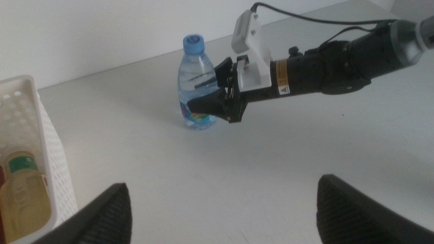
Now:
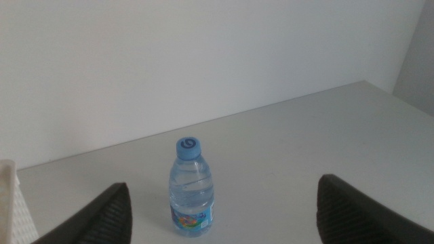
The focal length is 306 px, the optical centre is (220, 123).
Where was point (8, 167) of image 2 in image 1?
[28, 82]
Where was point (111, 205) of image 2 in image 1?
on the gripper
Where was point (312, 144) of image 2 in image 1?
hidden
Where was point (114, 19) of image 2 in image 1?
out of view
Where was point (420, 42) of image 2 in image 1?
out of view
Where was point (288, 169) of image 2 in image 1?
hidden
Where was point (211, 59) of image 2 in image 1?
out of view
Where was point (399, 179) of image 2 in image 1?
[381, 87]
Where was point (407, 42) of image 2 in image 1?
out of view
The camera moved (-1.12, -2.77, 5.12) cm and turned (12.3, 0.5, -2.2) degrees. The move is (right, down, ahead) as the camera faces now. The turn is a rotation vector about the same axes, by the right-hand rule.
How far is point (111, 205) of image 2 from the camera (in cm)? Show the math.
In image 1: it moves with the camera, so can't triangulate
Depth ≈ 9.7 cm
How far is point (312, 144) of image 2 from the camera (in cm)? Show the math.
In image 1: hidden, so can't triangulate
Depth ≈ 62.6 cm
